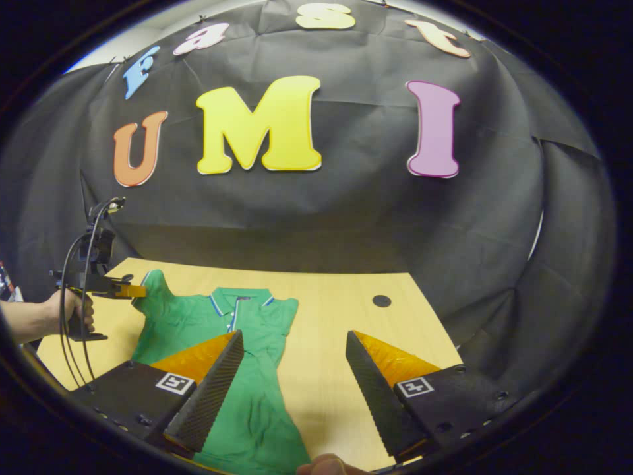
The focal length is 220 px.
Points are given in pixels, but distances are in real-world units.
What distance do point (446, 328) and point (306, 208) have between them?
70.6 cm

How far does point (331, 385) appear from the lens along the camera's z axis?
0.933 ft

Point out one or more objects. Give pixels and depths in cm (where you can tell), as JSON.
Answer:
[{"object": "sleeve", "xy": [155, 291]}, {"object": "green polo shirt", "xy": [250, 342], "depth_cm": 36.0}, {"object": "table", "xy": [336, 330], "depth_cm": 42.4}]

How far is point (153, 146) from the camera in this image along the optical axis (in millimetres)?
450

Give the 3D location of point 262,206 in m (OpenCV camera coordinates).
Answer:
(-0.138, -0.092, 0.524)

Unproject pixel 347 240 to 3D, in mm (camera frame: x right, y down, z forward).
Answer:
(87, 9, 580)

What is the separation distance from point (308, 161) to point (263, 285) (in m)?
0.40

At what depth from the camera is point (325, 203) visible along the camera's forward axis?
1.691 feet

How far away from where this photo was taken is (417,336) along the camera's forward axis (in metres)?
0.39

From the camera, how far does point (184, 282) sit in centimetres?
54.2

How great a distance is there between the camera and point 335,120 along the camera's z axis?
1.384 feet

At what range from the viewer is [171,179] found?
1.621 feet

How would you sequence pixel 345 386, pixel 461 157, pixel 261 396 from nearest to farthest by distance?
pixel 261 396 < pixel 345 386 < pixel 461 157

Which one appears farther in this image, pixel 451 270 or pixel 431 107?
pixel 451 270

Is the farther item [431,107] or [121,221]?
[121,221]

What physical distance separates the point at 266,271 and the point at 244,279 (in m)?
0.08

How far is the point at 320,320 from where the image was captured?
0.45 meters

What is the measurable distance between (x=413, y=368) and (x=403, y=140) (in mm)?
505
